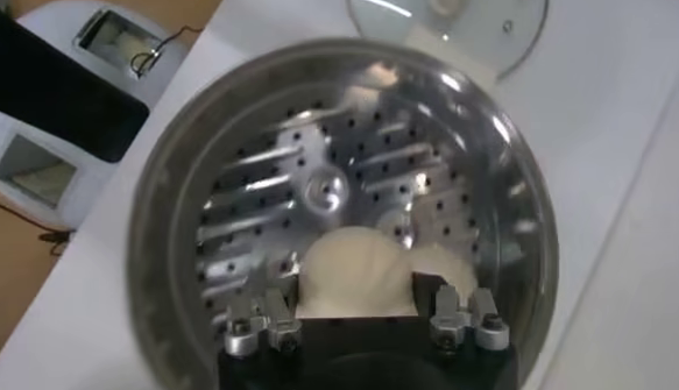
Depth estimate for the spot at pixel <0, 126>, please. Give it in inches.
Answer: roughly 37.1 in
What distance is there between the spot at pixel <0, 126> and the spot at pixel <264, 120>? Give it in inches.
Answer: roughly 38.8 in
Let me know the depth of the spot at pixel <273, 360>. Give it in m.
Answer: roughly 0.140 m
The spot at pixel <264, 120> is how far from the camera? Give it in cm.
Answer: roughly 32.6 cm
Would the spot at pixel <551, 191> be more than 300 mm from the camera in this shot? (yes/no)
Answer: yes
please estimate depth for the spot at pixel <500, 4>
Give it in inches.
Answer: roughly 20.6 in
